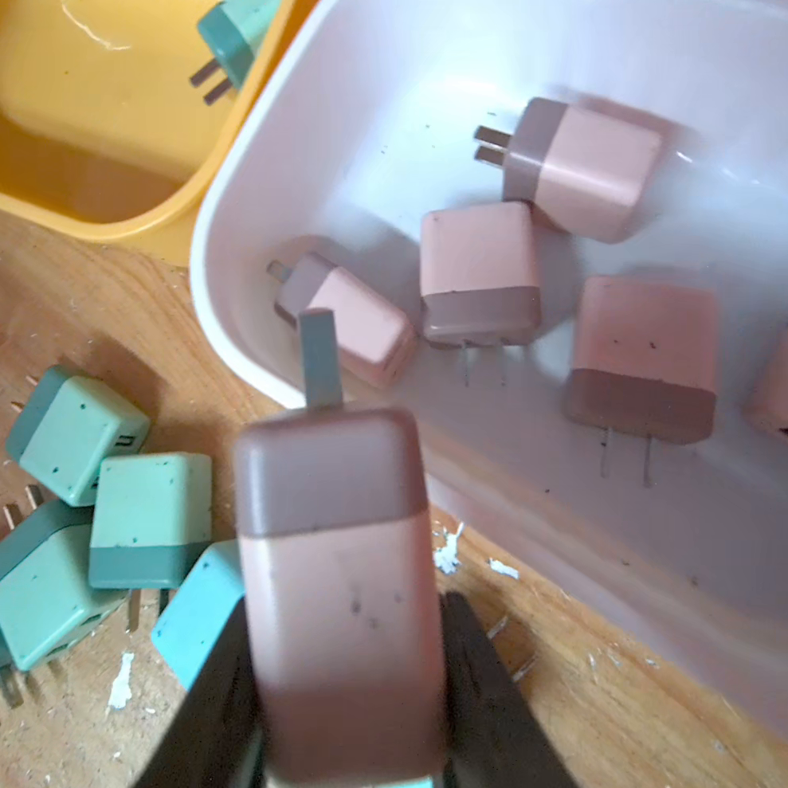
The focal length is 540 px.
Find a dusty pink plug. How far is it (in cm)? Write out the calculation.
Location: (330, 515)
Edges: (241, 559), (430, 539)
Apparent size = √((430 − 241)² + (559 − 539)²) = 190 px
True size ≈ 2.6 cm
Distance from the camera = focal length × true size ÷ apparent size = 540 × 2.6 ÷ 190 = 7.4 cm
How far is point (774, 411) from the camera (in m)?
0.161
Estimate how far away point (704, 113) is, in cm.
18.7
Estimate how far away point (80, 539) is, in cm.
21.7
